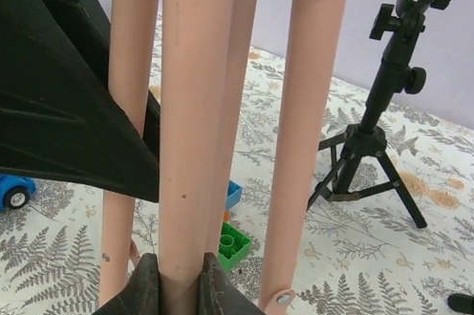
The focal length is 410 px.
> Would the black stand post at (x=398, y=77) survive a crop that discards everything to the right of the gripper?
No.
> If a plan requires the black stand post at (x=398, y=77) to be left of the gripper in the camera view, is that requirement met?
No.
